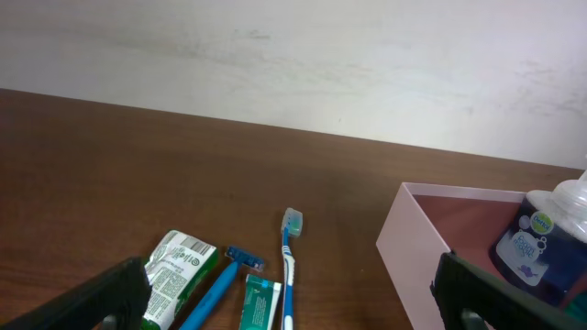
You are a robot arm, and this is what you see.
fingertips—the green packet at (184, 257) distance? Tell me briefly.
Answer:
19.8 centimeters, roughly.
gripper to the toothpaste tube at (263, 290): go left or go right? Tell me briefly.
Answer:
Left, as far as I can tell.
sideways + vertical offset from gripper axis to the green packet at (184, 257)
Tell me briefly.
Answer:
You'd move 9.6 centimeters to the left and 11.6 centimeters down.
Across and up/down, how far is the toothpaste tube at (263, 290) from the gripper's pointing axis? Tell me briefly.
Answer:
It's 2.8 centimeters to the left and 14.9 centimeters down.
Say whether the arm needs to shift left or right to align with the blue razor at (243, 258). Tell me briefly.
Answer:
Confirmed: left.
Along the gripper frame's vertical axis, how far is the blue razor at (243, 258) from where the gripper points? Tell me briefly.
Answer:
Shift 14.3 centimeters down.
